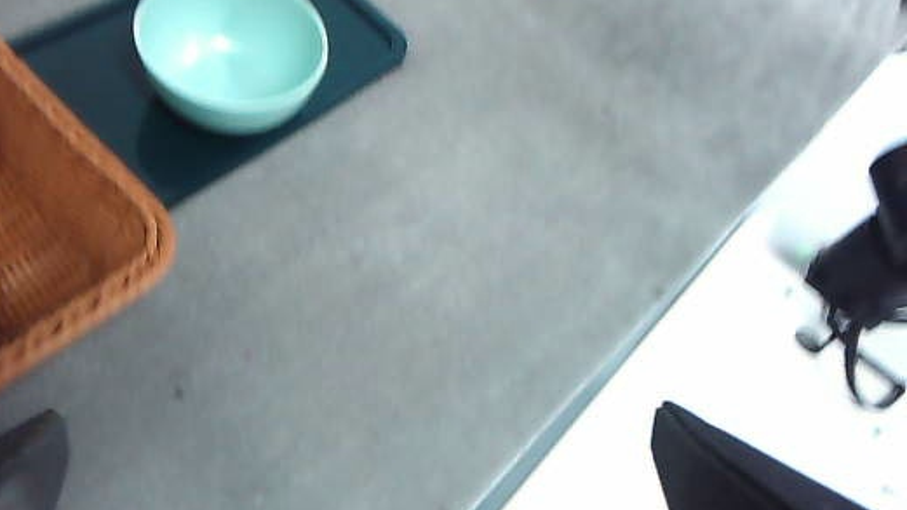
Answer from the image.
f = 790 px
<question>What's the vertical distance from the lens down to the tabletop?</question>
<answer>421 millimeters.</answer>
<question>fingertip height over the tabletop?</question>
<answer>304 millimeters.</answer>
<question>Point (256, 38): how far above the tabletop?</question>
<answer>20 millimeters.</answer>
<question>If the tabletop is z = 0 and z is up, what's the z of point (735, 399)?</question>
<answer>0 millimeters.</answer>
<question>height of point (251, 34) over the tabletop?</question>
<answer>21 millimeters.</answer>
